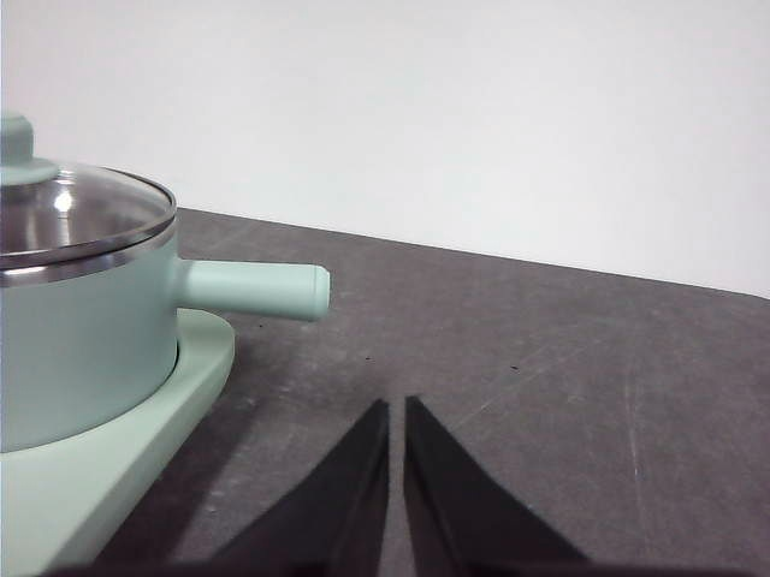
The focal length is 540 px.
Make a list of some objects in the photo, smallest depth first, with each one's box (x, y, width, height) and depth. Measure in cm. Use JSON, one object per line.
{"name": "light green stove", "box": [0, 309, 235, 268], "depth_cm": 22.0}
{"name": "light green cooking pot", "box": [0, 112, 330, 340], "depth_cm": 23.6}

